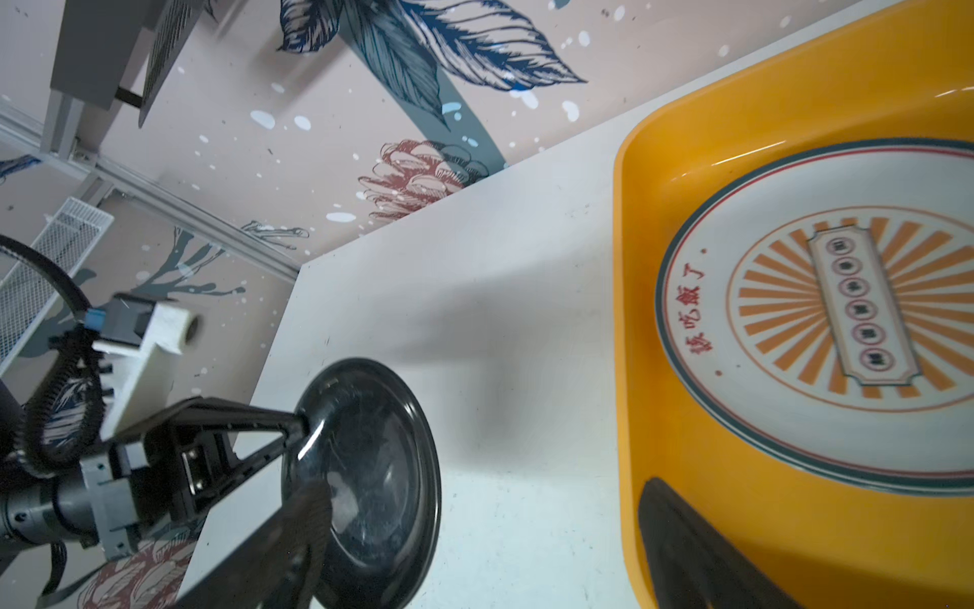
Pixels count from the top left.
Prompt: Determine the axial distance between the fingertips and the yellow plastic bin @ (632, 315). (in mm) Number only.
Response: 153

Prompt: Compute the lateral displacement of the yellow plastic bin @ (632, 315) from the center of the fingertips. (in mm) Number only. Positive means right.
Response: +109

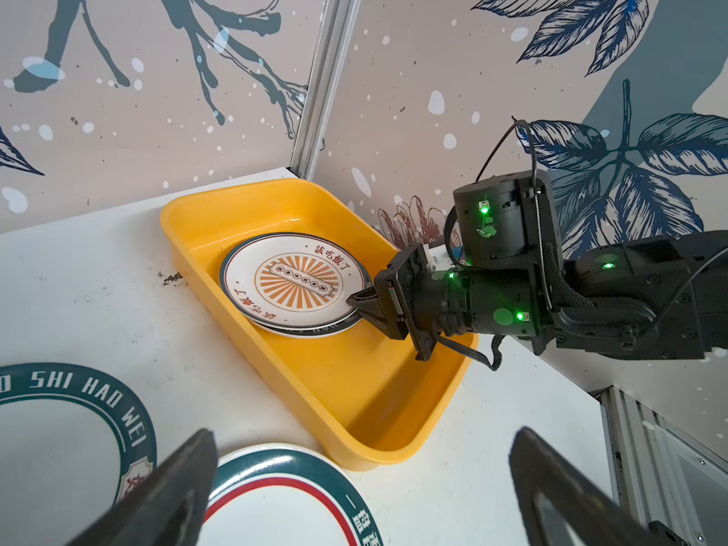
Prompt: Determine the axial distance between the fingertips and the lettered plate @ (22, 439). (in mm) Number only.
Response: 83

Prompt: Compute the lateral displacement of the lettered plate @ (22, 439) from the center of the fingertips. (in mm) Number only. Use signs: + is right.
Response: -238

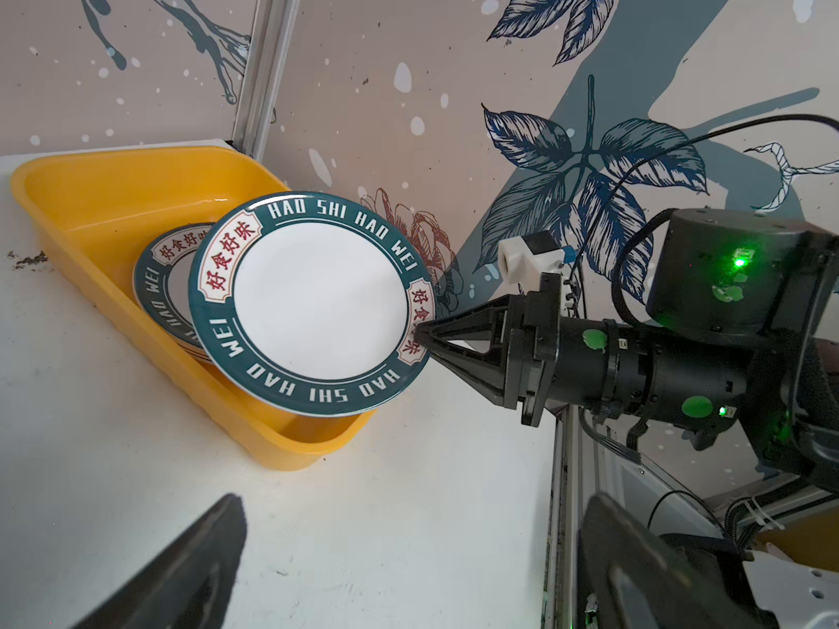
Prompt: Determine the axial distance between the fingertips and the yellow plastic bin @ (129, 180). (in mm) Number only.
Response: 332

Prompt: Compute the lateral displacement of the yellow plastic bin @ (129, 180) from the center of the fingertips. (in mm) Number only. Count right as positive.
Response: -294

